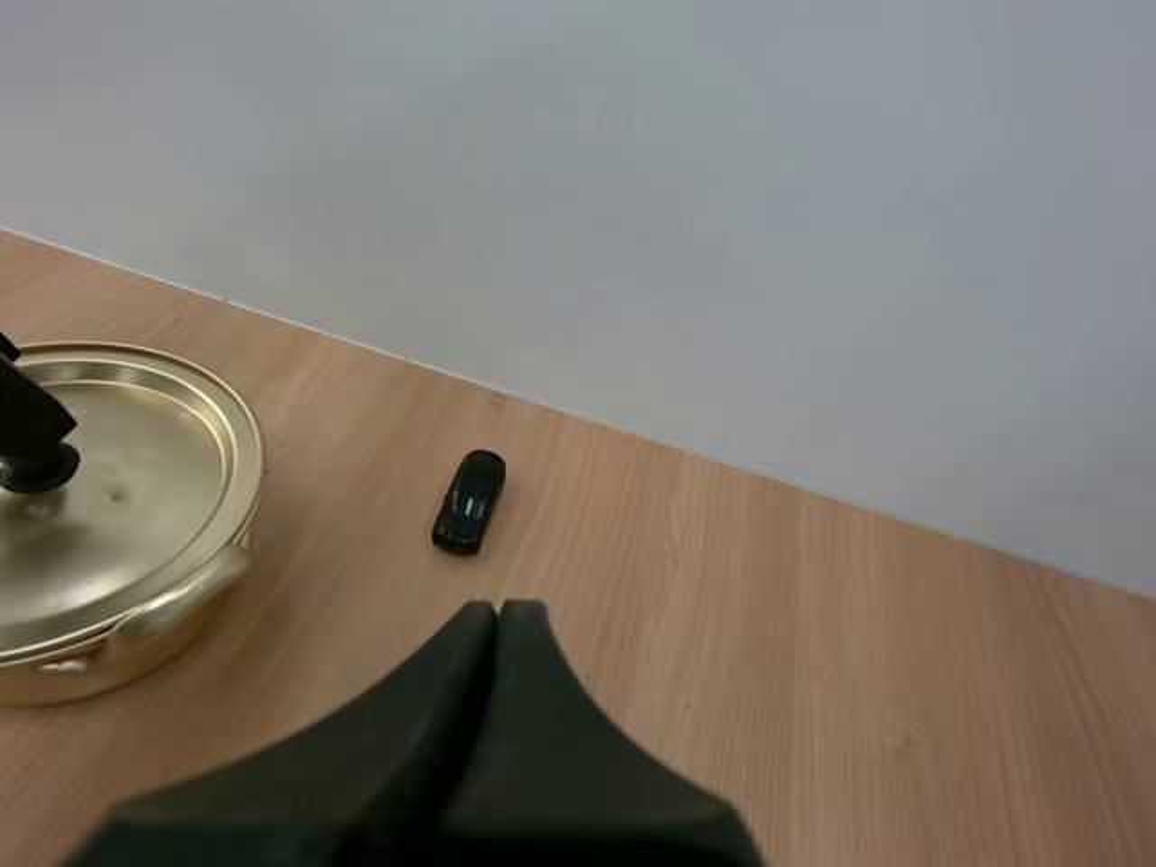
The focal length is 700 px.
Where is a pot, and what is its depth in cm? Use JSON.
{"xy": [136, 515], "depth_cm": 28.1}
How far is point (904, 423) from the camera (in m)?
0.427
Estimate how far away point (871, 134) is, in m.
0.327
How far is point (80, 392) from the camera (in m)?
0.321
